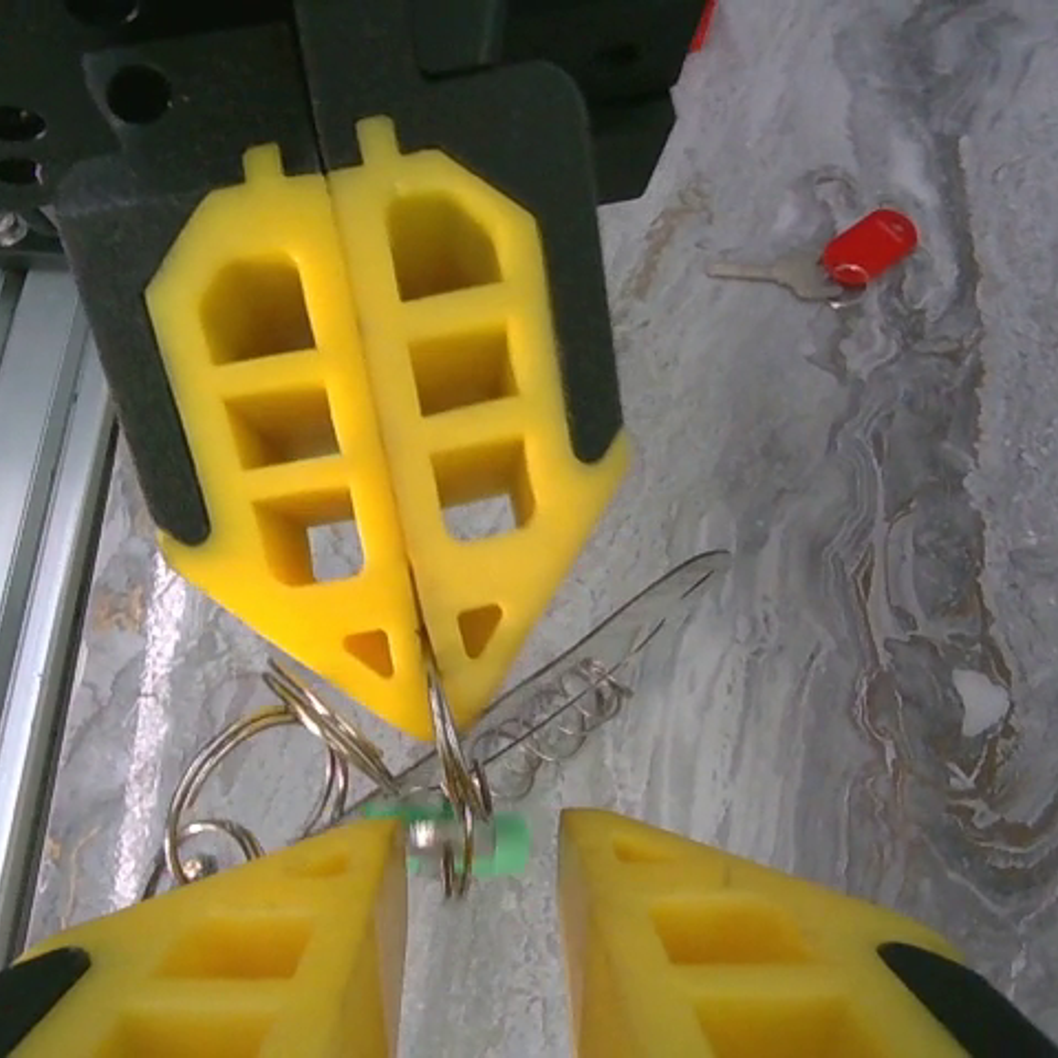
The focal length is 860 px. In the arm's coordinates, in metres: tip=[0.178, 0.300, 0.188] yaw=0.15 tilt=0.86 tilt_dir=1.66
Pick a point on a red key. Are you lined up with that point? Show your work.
Red key: at (847, 247)
Where the gripper would land, going straight down: (439, 890)
Error right in the picture ≈ 0.161 m
Error up in the picture ≈ 0.233 m
Picture right, in the arm's axes = (cos(yaw), sin(yaw)) = (cos(0.15), sin(0.15)) = (0.989, 0.149)
Picture up, in the arm's axes = (-sin(yaw), cos(yaw)) = (-0.149, 0.989)
Move = error right × picture right + error up × picture up = 0.161 × (0.989, 0.149) + 0.233 × (-0.149, 0.989) = (0.125, 0.254) m
Goal = tip + move = (0.178, 0.300) + (0.125, 0.254) = (0.303, 0.554) m
Distance to move = √(0.125² + 0.254²) = 0.283 m
Lined up (within 0.02 m)? 0.283 ≥ 0.02, so no
